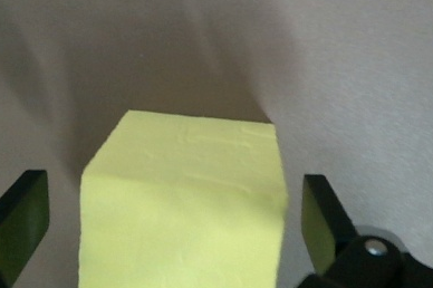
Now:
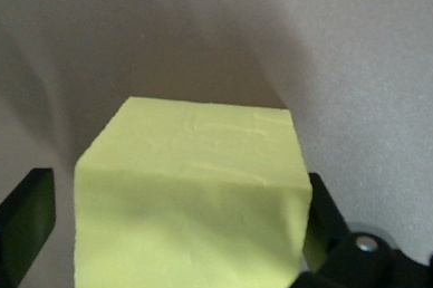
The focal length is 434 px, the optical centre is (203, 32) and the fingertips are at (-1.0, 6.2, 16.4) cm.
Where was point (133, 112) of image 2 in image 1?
[132, 125]
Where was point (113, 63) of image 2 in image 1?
[114, 77]
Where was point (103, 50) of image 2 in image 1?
[105, 65]
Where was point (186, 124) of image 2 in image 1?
[180, 137]
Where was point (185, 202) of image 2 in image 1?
[178, 208]
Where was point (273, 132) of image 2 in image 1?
[258, 145]
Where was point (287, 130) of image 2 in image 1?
[270, 143]
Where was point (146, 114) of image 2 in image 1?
[144, 127]
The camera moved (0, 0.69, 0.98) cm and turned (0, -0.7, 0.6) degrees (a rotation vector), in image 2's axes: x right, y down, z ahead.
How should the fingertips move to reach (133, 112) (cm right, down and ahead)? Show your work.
Same point in image 1: (132, 125)
Lens distortion: small
Corrected for the turn = (132, 125) rotated by (0, 0.7, -0.6) degrees = (138, 126)
Shift in y = 126 - 112 = 14 px
Pixels from centre = 126 - 32 = 94 px
Depth = (focal length × move down - pixels from centre × move ahead) / shift = (434 × 0.69 - 94 × 0.98) / 14 = (299.46 - 92.12) / 14 = 207.34 / 14 = 14.8 cm
Right of the camera = (x - centre x) × depth / focal length = (133 - 203) × 14.8 / 434 = -2.4 cm
Down from the camera = (y - centre y) × depth / focal length = (112 - 32) × 14.8 / 434 = 2.7 cm
From the fingertips = (right, down, depth) - fingertips = (-2.4, 2.7, 14.8) - (-1.0, 6.2, 16.4) = (-1.4, -3.5, -1.6) cm
Between the fingers? no
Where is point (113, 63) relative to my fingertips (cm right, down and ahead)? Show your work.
Same point in image 1: (114, 77)
Lens distortion: small
Corrected for the turn = (114, 77) rotated by (0, 0.7, -0.6) degrees = (120, 78)
Shift in y = 78 - 63 = 15 px
Pixels from centre = 78 - 32 = 46 px
Depth = (focal length × move down - pixels from centre × move ahead) / shift = (434 × 0.69 - 46 × 0.98) / 15 = (299.46 - 45.08) / 15 = 254.38 / 15 = 17.0 cm
Right of the camera = (x - centre x) × depth / focal length = (113 - 203) × 17.0 / 434 = -3.5 cm
Down from the camera = (y - centre y) × depth / focal length = (63 - 32) × 17.0 / 434 = 1.2 cm
From the fingertips = (right, down, depth) - fingertips = (-3.5, 1.2, 17.0) - (-1.0, 6.2, 16.4) = (-2.5, -5.0, 0.6) cm
Between the fingers? no
